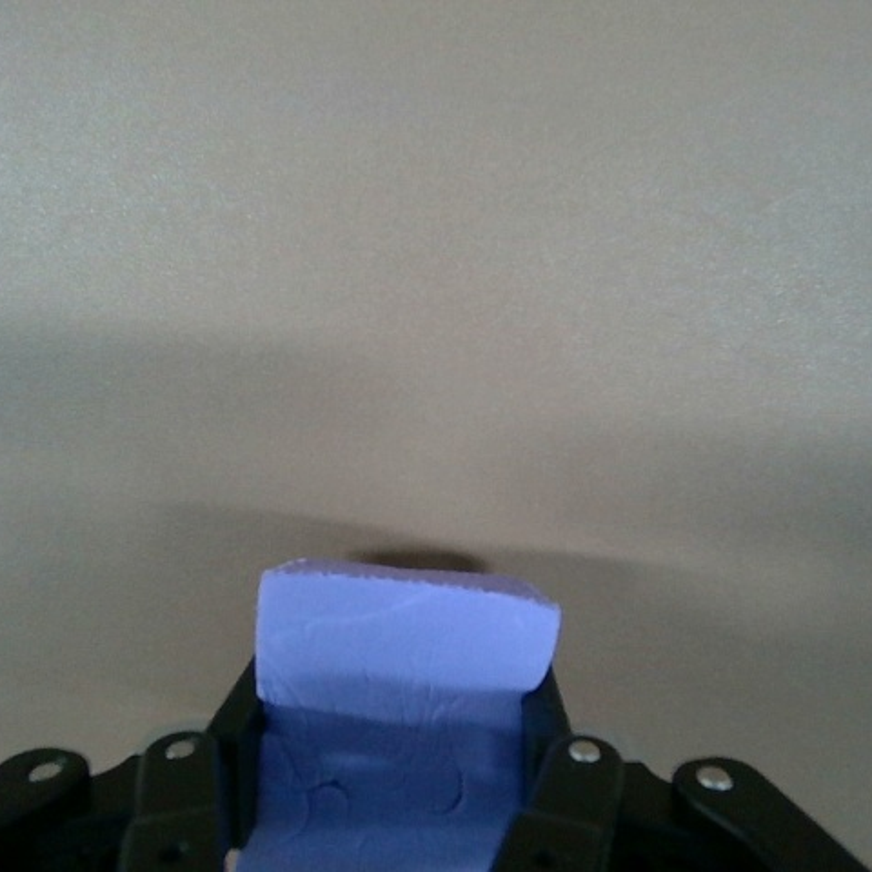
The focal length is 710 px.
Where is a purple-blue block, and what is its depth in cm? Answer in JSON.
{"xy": [396, 673], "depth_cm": 12.9}
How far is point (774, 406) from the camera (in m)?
0.198
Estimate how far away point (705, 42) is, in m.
0.184
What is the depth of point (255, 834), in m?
0.125
